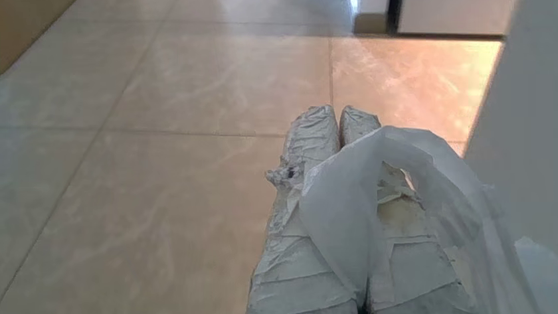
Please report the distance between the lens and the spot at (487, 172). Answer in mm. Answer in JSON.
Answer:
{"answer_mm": 281}
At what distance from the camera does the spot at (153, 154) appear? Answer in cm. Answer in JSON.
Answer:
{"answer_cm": 108.9}
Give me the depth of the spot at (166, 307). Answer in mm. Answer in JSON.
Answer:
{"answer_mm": 795}
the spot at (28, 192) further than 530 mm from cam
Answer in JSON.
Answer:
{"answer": true}
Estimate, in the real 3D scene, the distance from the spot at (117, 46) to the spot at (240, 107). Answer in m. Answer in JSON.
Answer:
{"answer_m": 0.558}
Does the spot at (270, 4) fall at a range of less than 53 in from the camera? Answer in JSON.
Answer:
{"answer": false}
